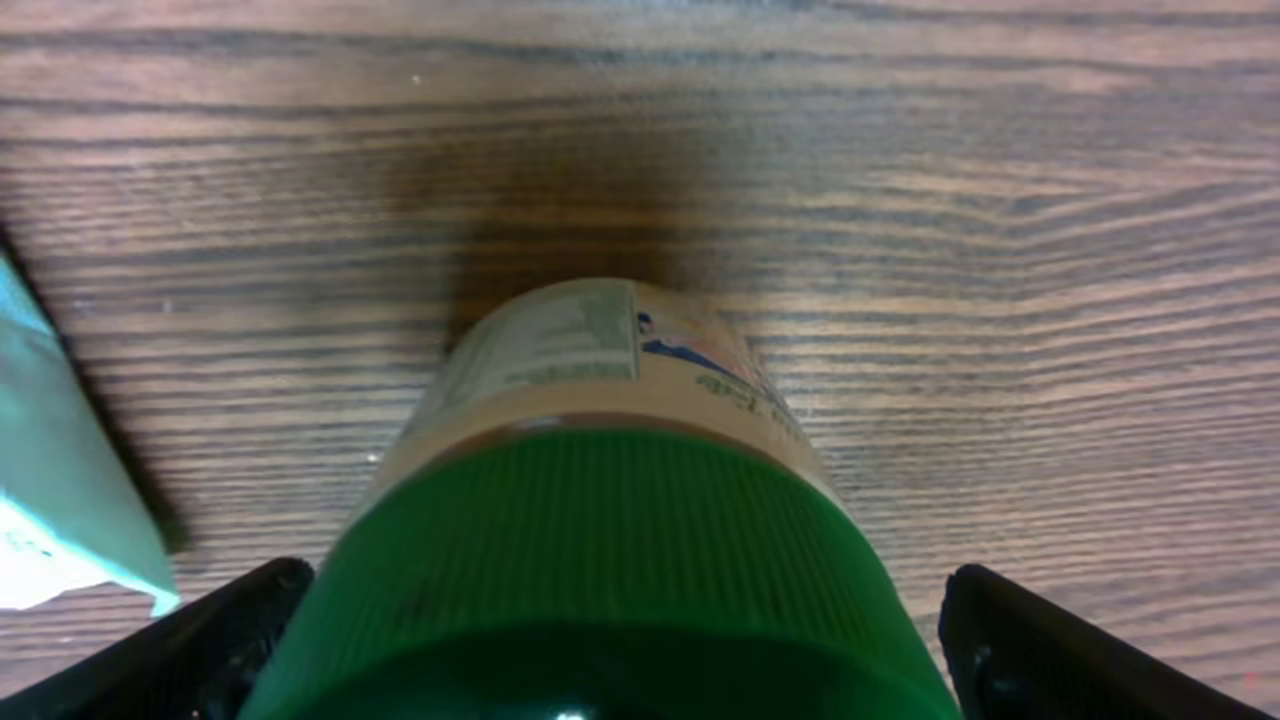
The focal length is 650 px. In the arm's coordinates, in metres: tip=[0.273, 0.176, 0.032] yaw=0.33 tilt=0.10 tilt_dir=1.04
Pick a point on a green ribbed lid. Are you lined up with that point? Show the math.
Green ribbed lid: at (603, 573)
Spot straight below the gripper: (620, 458)
Error right in the picture ≈ -0.005 m
Error up in the picture ≈ 0.032 m, after correcting for the viewing angle (in raw pixels, the point is below the landing spot)
Picture right, in the arm's axes = (cos(yaw), sin(yaw)) = (cos(0.33), sin(0.33)) = (0.946, 0.324)
Picture up, in the arm's axes = (-sin(yaw), cos(yaw)) = (-0.324, 0.946)
Move = error right × picture right + error up × picture up = -0.005 × (0.946, 0.324) + 0.032 × (-0.324, 0.946) = (-0.015, 0.029) m
Target = tip + move = (0.273, 0.176) + (-0.015, 0.029) = (0.258, 0.205) m
Length of the move = √((-0.015)² + 0.029²) = 0.033 m
Lined up (within 0.02 m)? 0.033 ≥ 0.02, so no
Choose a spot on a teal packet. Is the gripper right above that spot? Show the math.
Teal packet: at (83, 541)
Spot straight below the gripper: (620, 458)
Error right in the picture ≈ -0.096 m
Error up in the picture ≈ -0.005 m
Picture right, in the arm's axes = (cos(yaw), sin(yaw)) = (cos(0.33), sin(0.33)) = (0.946, 0.324)
Picture up, in the arm's axes = (-sin(yaw), cos(yaw)) = (-0.324, 0.946)
Move = error right × picture right + error up × picture up = -0.096 × (0.946, 0.324) + (-0.005) × (-0.324, 0.946) = (-0.089, -0.036) m
Target = tip + move = (0.273, 0.176) + (-0.089, -0.036) = (0.184, 0.140) m
Length of the move = √((-0.089)² + (-0.036)²) = 0.096 m
Lined up (within 0.02 m)? 0.096 ≥ 0.02, so no
